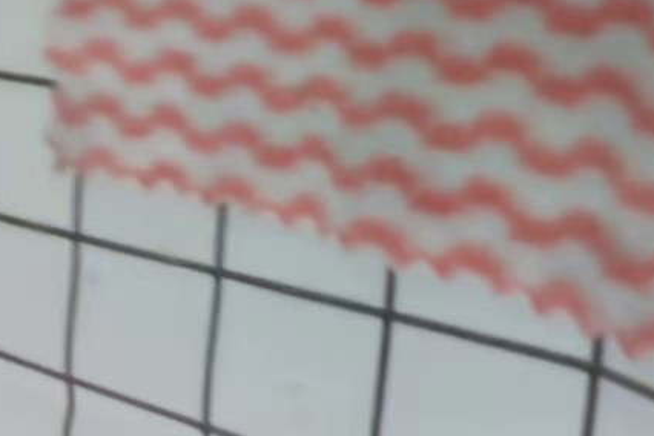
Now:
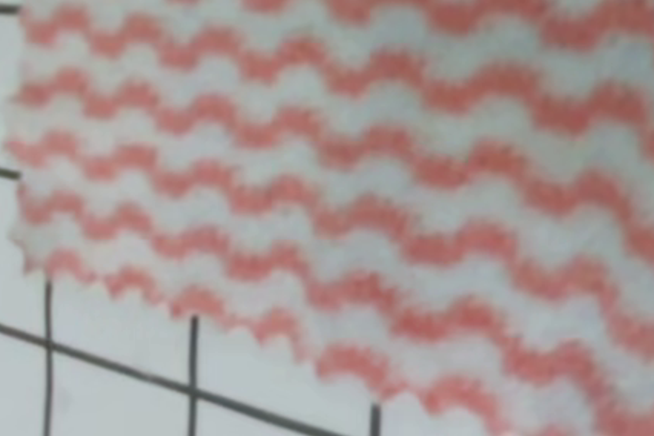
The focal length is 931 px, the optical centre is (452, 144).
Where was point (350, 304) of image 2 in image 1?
[373, 186]
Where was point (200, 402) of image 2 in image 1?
[225, 281]
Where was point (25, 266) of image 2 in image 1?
[57, 164]
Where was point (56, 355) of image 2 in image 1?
[83, 246]
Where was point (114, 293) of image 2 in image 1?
[147, 185]
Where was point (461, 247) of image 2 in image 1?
[476, 135]
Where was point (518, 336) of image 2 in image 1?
[526, 208]
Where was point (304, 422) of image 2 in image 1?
[324, 299]
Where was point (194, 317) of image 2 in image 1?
[223, 205]
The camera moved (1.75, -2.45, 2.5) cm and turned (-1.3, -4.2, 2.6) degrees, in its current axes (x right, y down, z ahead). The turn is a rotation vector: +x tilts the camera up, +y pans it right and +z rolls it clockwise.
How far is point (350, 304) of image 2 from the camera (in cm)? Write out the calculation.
Same point in image 1: (373, 186)
Lens distortion: small
Without the rotation = (373, 186) rotated by (1.3, 4.2, -2.6) degrees = (443, 167)
Parallax in y = 167 - 304 = -137 px
Pixels from centre = 167 - 144 = 23 px
Depth = (focal length × move down - pixels from centre × move ahead) / parallax = (931 × (-2.45) - 23 × 2.5) / (-137) = (-2280.95 - 57.5) / (-137) = -2338.45 / (-137) = 17.1 cm
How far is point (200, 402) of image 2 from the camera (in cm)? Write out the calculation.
Same point in image 1: (225, 281)
Lens distortion: small
Without the rotation = (225, 281) rotated by (1.3, 4.2, -2.6) degrees = (303, 266)
Parallax in y = 266 - 402 = -136 px
Pixels from centre = 266 - 144 = 122 px
Depth = (focal length × move down - pixels from centre × move ahead) / parallax = (931 × (-2.45) - 122 × 2.5) / (-136) = (-2280.95 - 305) / (-136) = -2585.95 / (-136) = 19.0 cm
